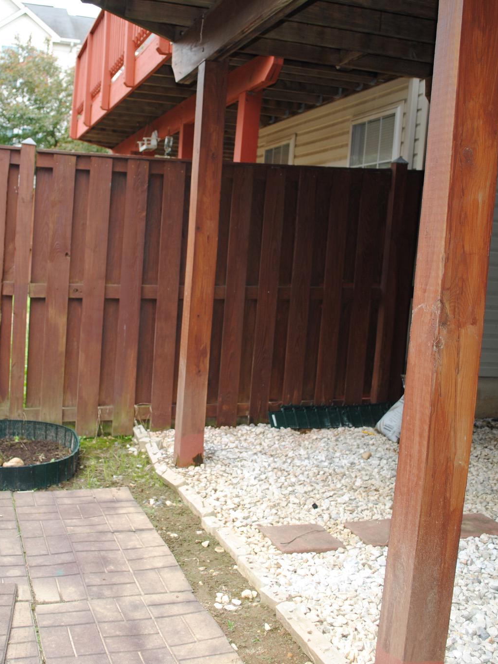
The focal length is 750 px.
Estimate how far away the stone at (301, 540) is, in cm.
332.3
